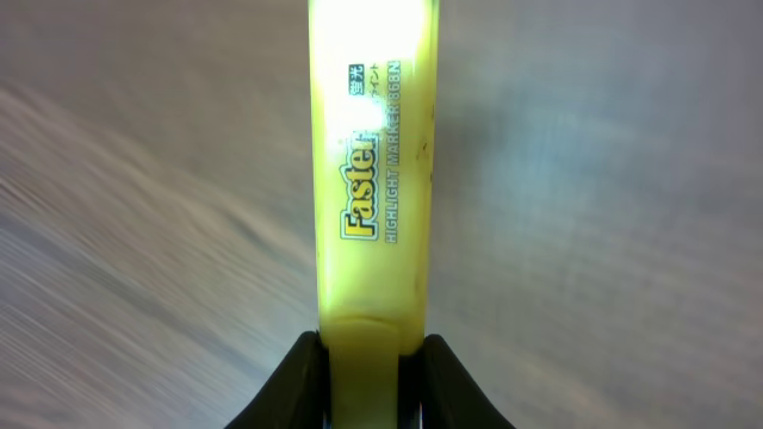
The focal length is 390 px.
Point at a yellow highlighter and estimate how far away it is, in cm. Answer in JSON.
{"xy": [372, 36], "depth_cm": 7.1}
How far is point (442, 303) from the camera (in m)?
0.18
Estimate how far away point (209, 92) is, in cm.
19.3
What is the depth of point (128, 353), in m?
0.22
